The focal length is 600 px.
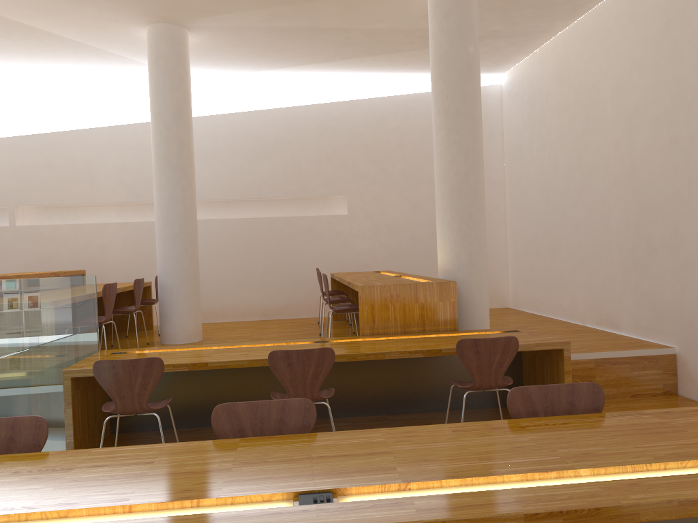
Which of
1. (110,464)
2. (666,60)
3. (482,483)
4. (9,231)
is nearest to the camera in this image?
(482,483)

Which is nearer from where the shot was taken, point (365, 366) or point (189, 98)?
point (365, 366)

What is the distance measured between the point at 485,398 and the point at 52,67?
21.1ft

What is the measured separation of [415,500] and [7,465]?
1320 millimetres

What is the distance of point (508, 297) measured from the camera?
8.47 metres

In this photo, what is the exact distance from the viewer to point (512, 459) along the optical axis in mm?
1802

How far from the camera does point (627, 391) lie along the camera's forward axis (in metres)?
4.78

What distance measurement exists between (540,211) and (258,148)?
12.3 feet

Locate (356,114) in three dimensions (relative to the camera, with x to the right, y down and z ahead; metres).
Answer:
(0.10, -2.00, 8.23)

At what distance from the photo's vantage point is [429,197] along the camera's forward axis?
27.4 ft

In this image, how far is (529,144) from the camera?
757 centimetres

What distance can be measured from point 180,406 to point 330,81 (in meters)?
5.36

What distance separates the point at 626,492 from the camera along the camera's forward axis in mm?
1530

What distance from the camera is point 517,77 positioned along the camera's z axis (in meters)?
7.85

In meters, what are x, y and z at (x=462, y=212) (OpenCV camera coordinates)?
(0.96, -0.42, 5.09)

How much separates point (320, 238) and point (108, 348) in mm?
3175

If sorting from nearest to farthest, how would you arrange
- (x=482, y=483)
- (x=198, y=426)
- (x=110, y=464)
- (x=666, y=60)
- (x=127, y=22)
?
(x=482, y=483), (x=110, y=464), (x=198, y=426), (x=666, y=60), (x=127, y=22)

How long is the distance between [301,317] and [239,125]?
2.71m

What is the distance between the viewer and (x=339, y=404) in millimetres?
4522

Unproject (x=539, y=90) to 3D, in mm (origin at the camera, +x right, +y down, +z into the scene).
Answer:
(2268, -2041, 7196)

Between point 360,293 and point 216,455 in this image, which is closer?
point 216,455

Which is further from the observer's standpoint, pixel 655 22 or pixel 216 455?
pixel 655 22

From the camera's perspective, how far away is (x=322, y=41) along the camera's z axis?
6706 millimetres
